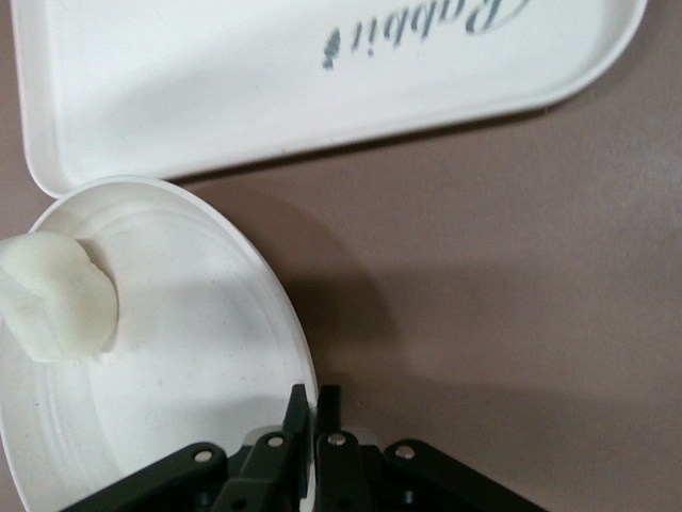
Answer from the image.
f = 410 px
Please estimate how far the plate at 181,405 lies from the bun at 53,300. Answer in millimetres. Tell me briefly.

The bun at 53,300 lies at a distance from the plate at 181,405 of about 80 millimetres.

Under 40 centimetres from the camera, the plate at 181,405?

Yes.

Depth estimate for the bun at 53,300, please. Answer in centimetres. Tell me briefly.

The distance from the camera to the bun at 53,300 is 19.8 centimetres.

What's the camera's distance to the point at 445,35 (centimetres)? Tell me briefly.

The estimated depth of the point at 445,35 from the camera is 16.0 centimetres.

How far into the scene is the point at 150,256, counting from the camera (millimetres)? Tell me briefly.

The point at 150,256 has a depth from the camera of 205 millimetres.

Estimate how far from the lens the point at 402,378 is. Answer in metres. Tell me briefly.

The estimated depth of the point at 402,378 from the camera is 0.174 metres.

